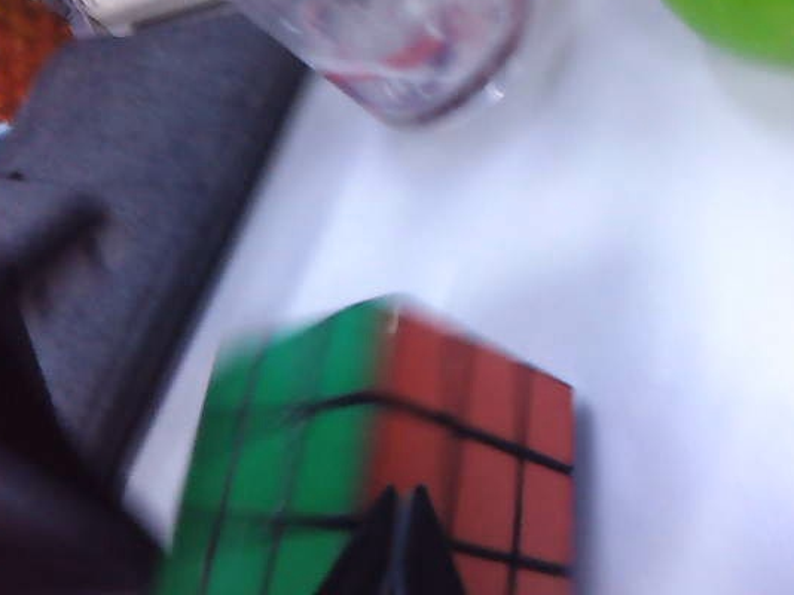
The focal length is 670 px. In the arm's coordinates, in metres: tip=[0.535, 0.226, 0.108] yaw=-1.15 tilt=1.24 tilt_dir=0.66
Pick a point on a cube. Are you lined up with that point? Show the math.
Cube: at (354, 408)
Going straight down, the gripper lands at: (517, 541)
Offset right in the image ≈ -0.012 m
Offset up in the image ≈ 0.015 m
Image right, in the arm's axes = (cos(yaw), sin(yaw)) = (cos(-1.15), sin(-1.15)) = (0.408, -0.913)
Image up, in the arm's axes = (-sin(yaw), cos(yaw)) = (0.913, 0.408)
Move = offset right * image right + offset up * image up = -0.012 * (0.408, -0.913) + 0.015 * (0.913, 0.408) = (0.009, 0.017) m
Target = tip + move = (0.535, 0.226) + (0.009, 0.017) = (0.544, 0.243) m
Length of the move = sqrt(0.009^2 + 0.017^2) = 0.019 m
Lined up (within 0.02 m)? 0.019 < 0.02, so yes
